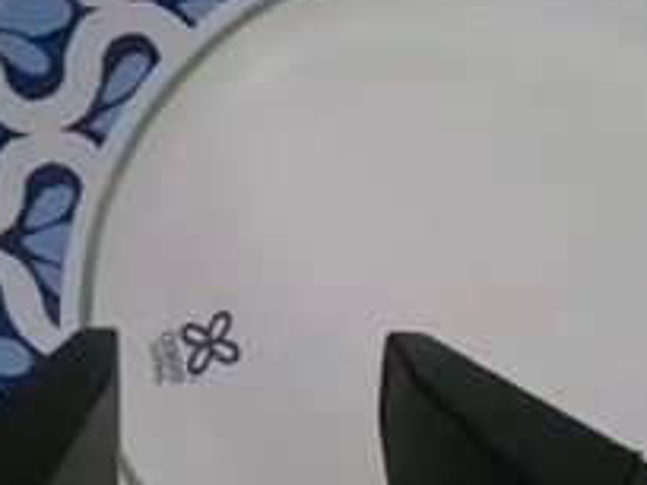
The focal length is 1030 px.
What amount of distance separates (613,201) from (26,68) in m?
0.112

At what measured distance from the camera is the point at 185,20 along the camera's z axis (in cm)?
21.1

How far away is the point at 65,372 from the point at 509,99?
138mm

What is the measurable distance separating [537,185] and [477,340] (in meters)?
0.032

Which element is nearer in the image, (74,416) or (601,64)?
(74,416)

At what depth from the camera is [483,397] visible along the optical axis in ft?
0.296

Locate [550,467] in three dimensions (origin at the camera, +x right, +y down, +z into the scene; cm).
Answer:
(1.6, 1.6, 7.7)

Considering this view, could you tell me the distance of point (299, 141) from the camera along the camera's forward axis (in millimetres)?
212

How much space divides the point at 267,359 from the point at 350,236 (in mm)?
30

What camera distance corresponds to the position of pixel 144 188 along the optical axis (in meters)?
0.203

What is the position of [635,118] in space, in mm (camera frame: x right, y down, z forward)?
(56, -23, 201)

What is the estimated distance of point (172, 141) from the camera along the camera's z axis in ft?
0.681

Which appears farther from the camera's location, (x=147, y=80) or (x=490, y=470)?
(x=147, y=80)

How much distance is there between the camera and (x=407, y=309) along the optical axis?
0.198 meters

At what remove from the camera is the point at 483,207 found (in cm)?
20.3

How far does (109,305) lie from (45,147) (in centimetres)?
3.3

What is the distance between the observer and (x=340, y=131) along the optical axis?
213mm

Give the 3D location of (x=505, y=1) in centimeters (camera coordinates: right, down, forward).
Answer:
(3.6, -4.9, 21.5)

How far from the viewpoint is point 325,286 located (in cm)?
20.1

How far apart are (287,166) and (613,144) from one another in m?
0.061
